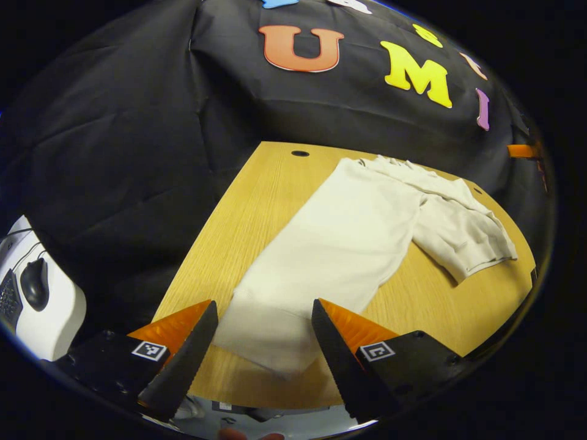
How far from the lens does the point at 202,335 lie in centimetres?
9.0

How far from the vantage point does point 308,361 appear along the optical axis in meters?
0.11

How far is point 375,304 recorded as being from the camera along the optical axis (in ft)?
0.52

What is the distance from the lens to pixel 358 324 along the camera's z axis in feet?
0.33

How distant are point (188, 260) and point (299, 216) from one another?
151 mm

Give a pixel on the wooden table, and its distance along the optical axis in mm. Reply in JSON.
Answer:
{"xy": [241, 220], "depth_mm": 244}

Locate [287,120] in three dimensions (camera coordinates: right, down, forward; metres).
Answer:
(-0.012, -0.393, 0.597)

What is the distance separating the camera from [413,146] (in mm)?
609

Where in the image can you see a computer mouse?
(35, 282)

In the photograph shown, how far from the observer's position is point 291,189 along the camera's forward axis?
0.33m

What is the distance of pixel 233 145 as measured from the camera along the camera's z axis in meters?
0.65

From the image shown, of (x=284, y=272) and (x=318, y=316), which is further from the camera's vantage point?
(x=284, y=272)

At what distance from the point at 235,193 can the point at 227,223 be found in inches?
3.38

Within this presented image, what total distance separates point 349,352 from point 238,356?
8.7 cm

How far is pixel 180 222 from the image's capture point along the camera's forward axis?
2.066ft

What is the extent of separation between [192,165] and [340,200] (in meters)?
0.54

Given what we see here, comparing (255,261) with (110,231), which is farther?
(110,231)

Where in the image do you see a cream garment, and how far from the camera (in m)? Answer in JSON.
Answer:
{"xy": [350, 244], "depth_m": 0.220}

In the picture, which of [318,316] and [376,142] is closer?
[318,316]

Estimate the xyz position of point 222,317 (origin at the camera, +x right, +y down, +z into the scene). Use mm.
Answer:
(-55, 90, 132)

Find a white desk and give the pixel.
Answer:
(56, 318)
